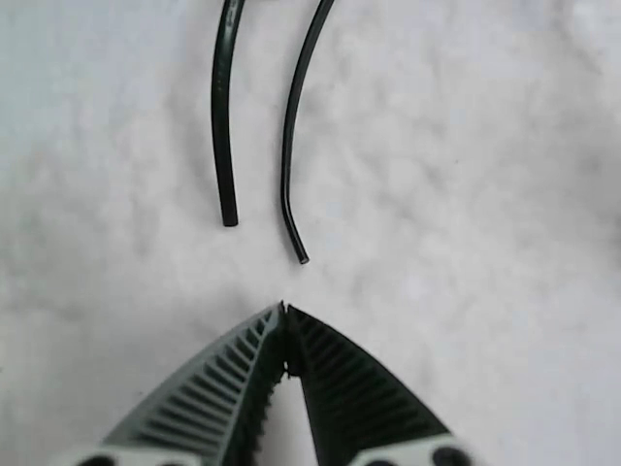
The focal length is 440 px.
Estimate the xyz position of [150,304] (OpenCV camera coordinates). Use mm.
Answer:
(-45, 23, 133)

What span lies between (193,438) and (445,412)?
7.2cm

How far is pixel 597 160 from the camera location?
12.9cm

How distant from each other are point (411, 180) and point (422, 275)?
2.8cm

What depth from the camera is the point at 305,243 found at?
132 millimetres

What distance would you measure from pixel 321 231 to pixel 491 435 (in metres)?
0.073

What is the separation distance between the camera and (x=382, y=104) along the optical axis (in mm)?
136

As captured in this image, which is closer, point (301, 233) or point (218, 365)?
point (218, 365)

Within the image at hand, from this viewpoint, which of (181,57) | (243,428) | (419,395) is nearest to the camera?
(243,428)

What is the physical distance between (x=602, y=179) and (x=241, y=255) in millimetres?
108

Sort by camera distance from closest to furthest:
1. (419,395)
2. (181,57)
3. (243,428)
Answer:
(243,428)
(419,395)
(181,57)

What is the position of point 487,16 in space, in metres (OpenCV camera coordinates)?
(0.058, -0.065, 0.137)

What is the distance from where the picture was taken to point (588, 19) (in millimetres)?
134

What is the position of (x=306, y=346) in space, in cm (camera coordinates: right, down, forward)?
(0.1, 2.9, 10.9)

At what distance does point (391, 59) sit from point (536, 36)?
44 mm

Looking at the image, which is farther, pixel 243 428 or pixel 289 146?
pixel 289 146

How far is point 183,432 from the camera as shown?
3.33 inches

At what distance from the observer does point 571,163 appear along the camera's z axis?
129 mm

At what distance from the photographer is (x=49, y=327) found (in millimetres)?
134

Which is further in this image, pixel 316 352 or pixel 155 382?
pixel 155 382

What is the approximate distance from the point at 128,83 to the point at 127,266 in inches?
2.36

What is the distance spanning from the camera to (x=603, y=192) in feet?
0.419

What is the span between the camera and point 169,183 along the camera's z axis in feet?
0.454
